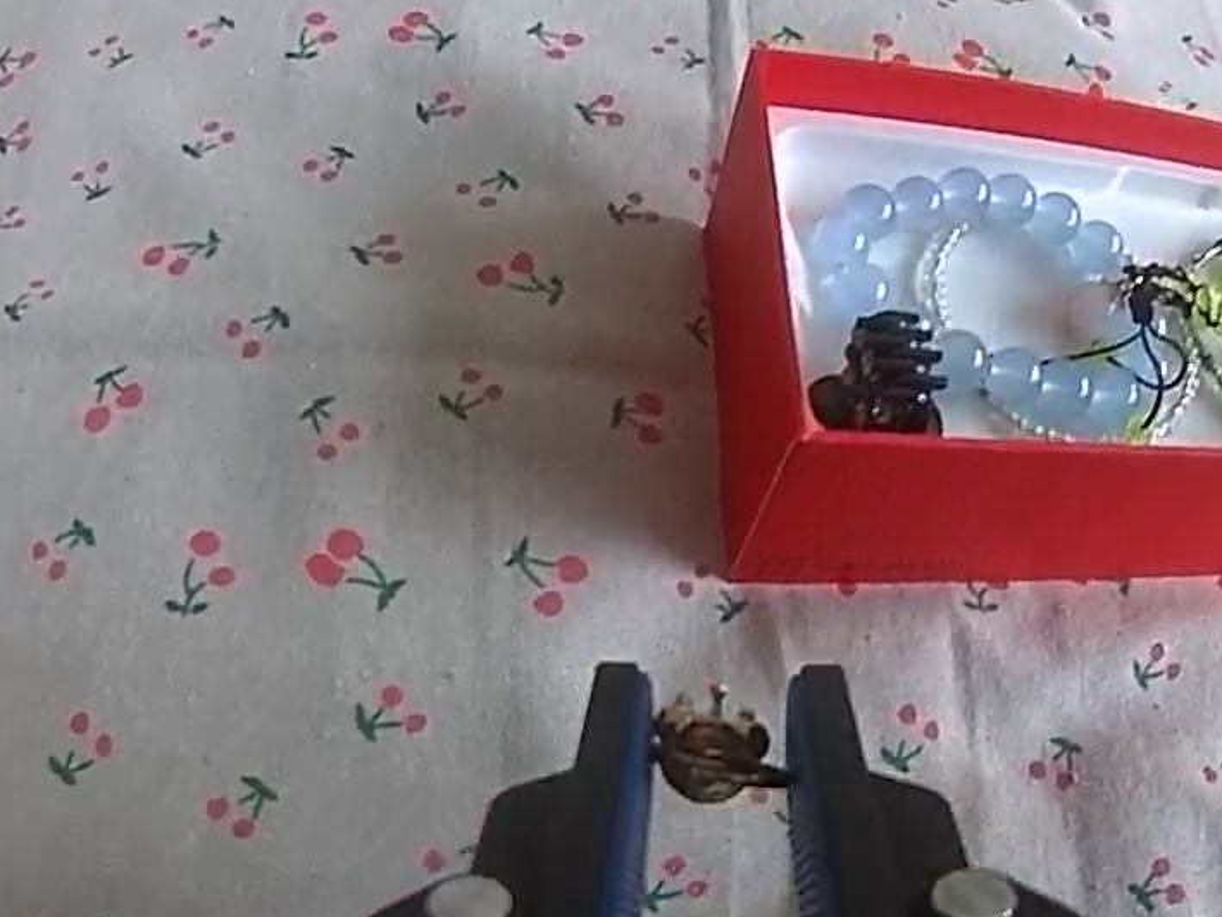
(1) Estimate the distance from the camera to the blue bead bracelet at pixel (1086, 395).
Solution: 19.0 cm
